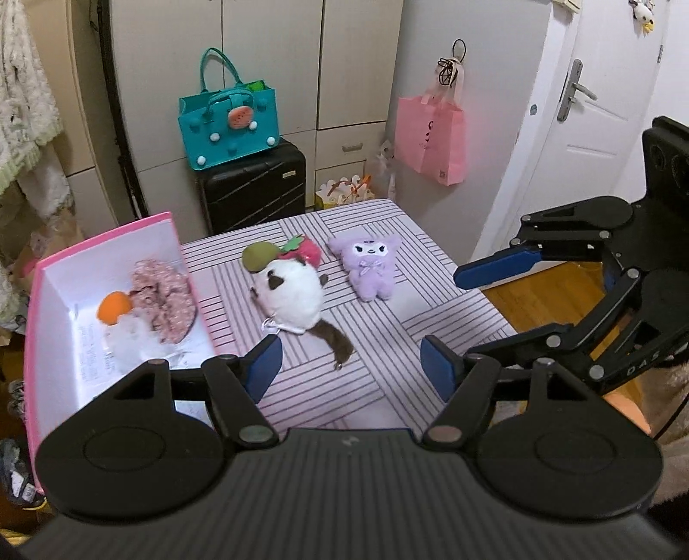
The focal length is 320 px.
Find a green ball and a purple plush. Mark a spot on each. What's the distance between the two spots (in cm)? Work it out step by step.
Green ball: at (259, 253), depth ≈ 40.9 cm
Purple plush: at (367, 257), depth ≈ 41.9 cm
Difference across the image ≈ 14.0 cm
Depth difference = 41.9 - 40.9 = 1.0 cm
Total distance = √(difference across the image² + depth difference²) = √(14.0² + 1.0²) = 14.0 cm
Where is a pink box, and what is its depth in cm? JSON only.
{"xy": [91, 273], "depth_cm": 31.1}
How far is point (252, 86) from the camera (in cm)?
85.9
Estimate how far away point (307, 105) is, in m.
1.054
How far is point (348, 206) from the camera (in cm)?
55.7
